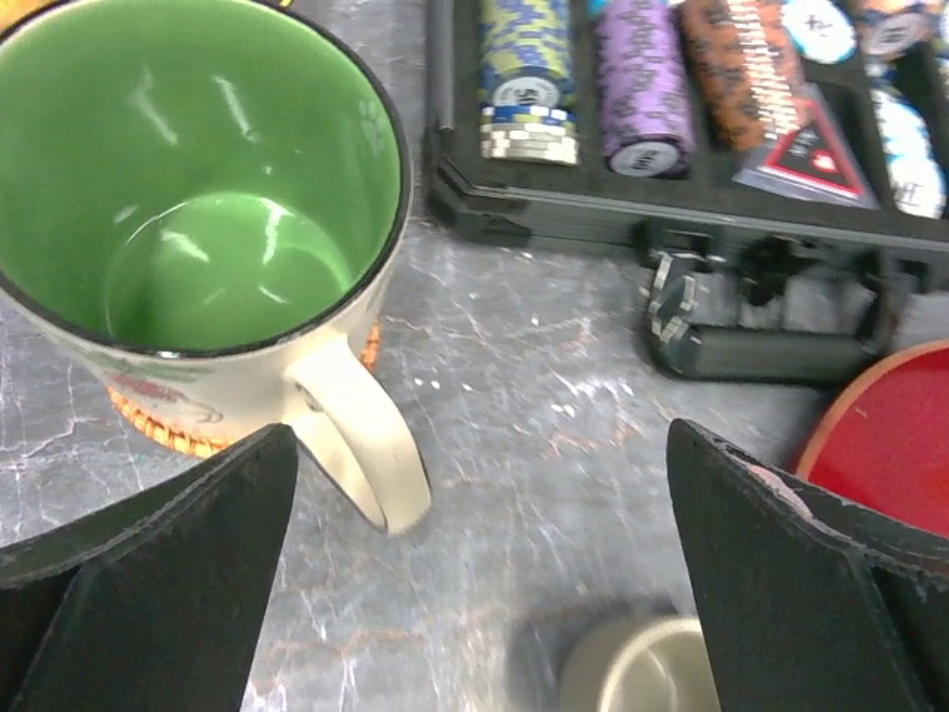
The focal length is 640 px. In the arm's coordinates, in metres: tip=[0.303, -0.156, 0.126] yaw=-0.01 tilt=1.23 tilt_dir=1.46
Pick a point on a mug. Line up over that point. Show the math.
Mug: pixel (178, 159)
Going straight down, the gripper lands at: (402, 497)
Offset right in the picture ≈ -0.084 m
Offset up in the picture ≈ 0.092 m
Picture right, in the arm's axes = (cos(yaw), sin(yaw)) = (cos(-0.01), sin(-0.01)) = (1.000, -0.010)
Picture up, in the arm's axes = (-sin(yaw), cos(yaw)) = (0.010, 1.000)
Move = offset right × picture right + offset up × picture up = -0.084 × (1.000, -0.010) + 0.092 × (0.010, 1.000) = (-0.083, 0.093) m
New position = tip + move = (0.303, -0.156) + (-0.083, 0.093) = (0.220, -0.063) m
Distance to move = √((-0.083)² + 0.093²) = 0.125 m
Already lined up (within 0.02 m)? 0.125 ≥ 0.02, so no
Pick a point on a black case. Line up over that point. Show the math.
Black case: pixel (527, 206)
Going straight down, the gripper lands at: (402, 497)
Offset right in the picture ≈ 0.038 m
Offset up in the picture ≈ 0.108 m
Picture right, in the arm's axes = (cos(yaw), sin(yaw)) = (cos(-0.01), sin(-0.01)) = (1.000, -0.010)
Picture up, in the arm's axes = (-sin(yaw), cos(yaw)) = (0.010, 1.000)
Move = offset right × picture right + offset up × picture up = 0.038 × (1.000, -0.010) + 0.108 × (0.010, 1.000) = (0.039, 0.108) m
New position = tip + move = (0.303, -0.156) + (0.039, 0.108) = (0.342, -0.048) m
Distance to move = √(0.039² + 0.108²) = 0.115 m
Already lined up (within 0.02 m)? 0.115 ≥ 0.02, so no
